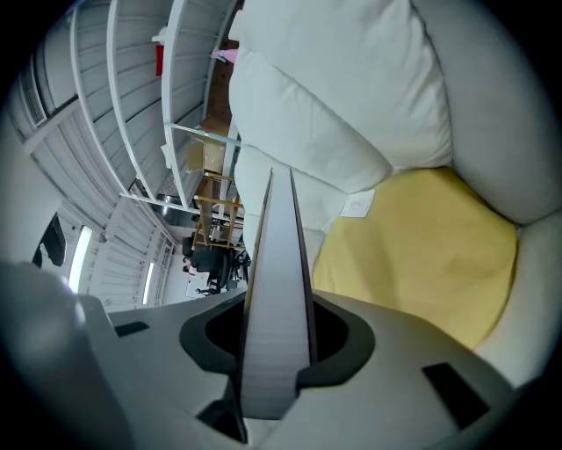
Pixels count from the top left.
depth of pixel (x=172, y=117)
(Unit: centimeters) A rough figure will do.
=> Approximately 53 cm
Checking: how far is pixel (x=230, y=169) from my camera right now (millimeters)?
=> Approximately 853 mm
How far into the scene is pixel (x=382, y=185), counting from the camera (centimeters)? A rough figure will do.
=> Approximately 19 cm
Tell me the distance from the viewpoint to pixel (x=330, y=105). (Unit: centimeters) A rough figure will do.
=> Approximately 14 cm
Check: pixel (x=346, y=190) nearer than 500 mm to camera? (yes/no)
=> Yes
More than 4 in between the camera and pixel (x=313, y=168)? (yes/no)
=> Yes
